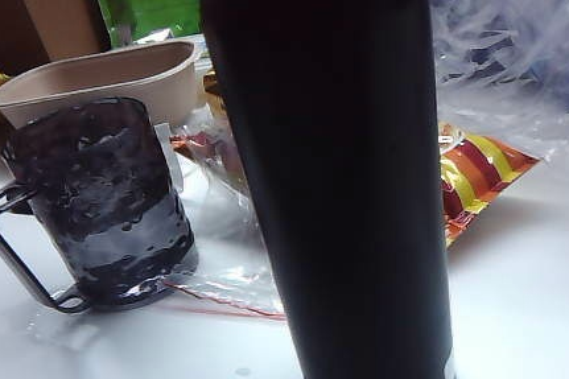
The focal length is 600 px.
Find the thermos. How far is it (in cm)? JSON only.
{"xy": [339, 194], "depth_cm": 17.2}
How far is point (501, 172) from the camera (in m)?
0.343
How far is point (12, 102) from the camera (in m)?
0.535
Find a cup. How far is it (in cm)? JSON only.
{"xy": [102, 209], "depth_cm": 30.9}
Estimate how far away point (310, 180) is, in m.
0.170
